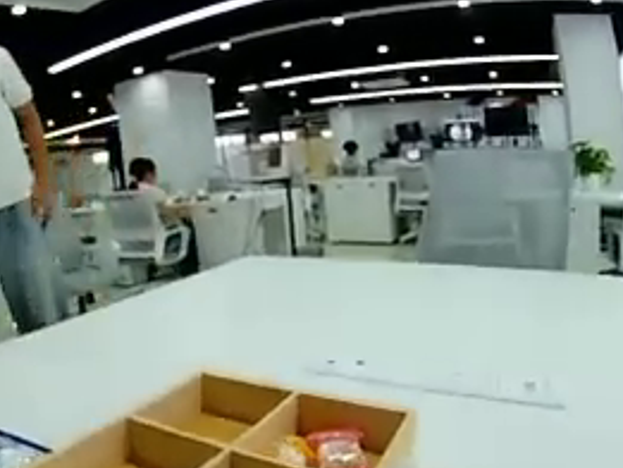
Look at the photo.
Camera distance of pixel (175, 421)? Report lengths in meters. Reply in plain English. From the lens, pixel (175, 421) is about 0.4 m away.
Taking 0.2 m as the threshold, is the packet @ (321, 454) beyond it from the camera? yes
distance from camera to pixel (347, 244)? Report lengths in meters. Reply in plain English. The camera sees pixel (347, 244) at a depth of 5.4 m.
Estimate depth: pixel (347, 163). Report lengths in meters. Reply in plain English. Seen from the camera, pixel (347, 163) lies at a depth of 5.9 m.
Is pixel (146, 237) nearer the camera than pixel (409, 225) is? yes
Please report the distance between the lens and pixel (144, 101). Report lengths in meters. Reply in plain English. Seen from the camera, pixel (144, 101) lies at a depth of 5.2 m.
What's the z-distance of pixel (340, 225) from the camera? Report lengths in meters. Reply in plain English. Pixel (340, 225) lies at roughly 5.4 m from the camera.
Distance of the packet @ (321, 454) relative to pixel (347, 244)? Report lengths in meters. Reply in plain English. The 3D distance between pixel (347, 244) and the packet @ (321, 454) comes to 5.1 m.
